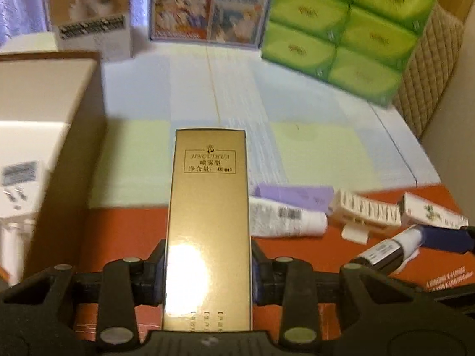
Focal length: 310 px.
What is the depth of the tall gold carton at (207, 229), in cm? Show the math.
True size ~ 3.4 cm
Edges: (167, 229), (249, 229)
Size in pixels = 249 - 167 = 82 px
Depth = focal length * true size / size in pixels = 310 * 3.4 / 82 = 12.9 cm
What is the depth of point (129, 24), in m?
0.475
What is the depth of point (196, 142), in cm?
14.8
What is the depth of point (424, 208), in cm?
35.0
